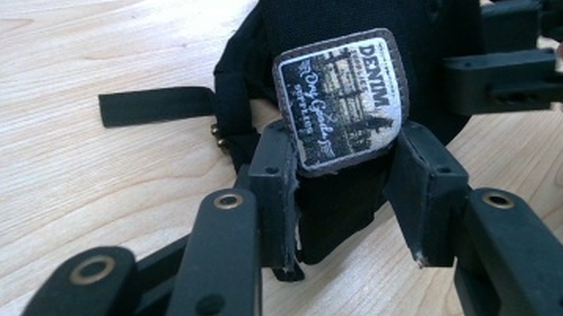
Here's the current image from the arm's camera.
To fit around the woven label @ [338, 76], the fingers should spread 3.5 cm.
